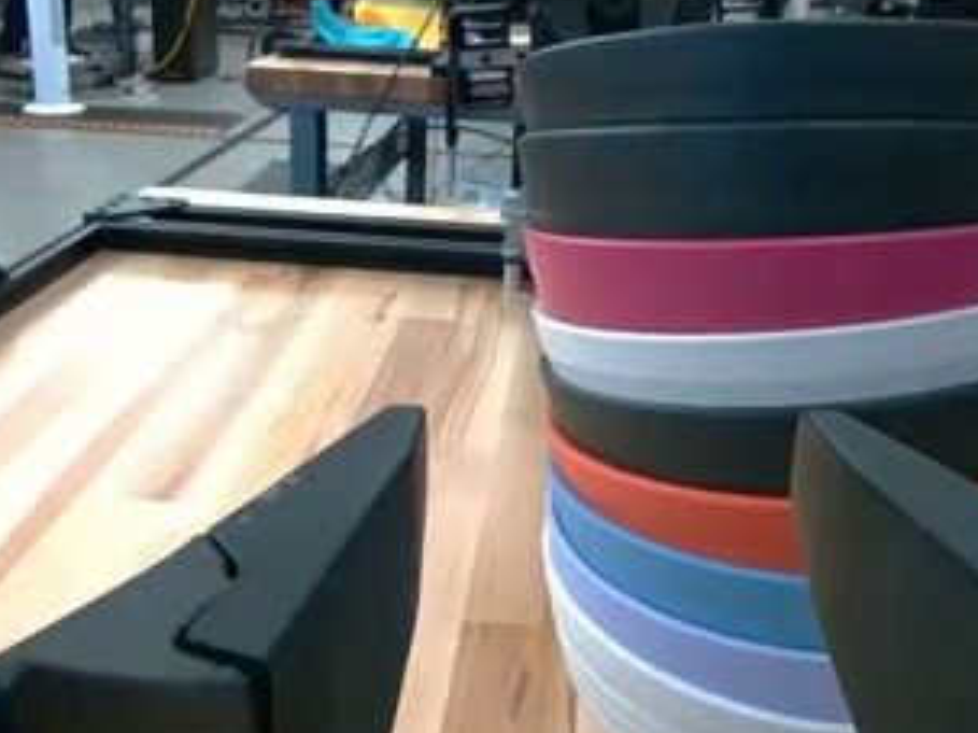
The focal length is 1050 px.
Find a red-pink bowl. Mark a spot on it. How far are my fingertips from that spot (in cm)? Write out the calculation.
Where the fingertips would meet: at (630, 463), depth ≈ 11.0 cm
Red-pink bowl: at (831, 282), depth ≈ 21.5 cm
Forward = object depth - fingertip depth = 21.5 - 11.0 = 10.5 cm
Right of the fingertips ≈ 5.1 cm
Down from the fingertips ≈ -1.9 cm
Total distance = √(forward² + right² + down²) = √(10.5² + 5.1² + (-1.9)²) = 11.8 cm
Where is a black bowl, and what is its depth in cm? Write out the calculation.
Location: (773, 72)
Edge pixels: (806, 24), (807, 118)
Span in pixels = √((807 - 806)² + (118 - 24)²) = 94 px
Real span ≈ 1.9 cm
Distance from the camera = focal length · real span / span in pixels = 1050 · 1.9 / 94 = 21.2 cm
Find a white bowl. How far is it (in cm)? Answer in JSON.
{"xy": [824, 366], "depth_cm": 21.7}
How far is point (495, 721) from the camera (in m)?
0.34
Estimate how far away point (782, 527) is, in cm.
22.3
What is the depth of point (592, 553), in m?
0.26
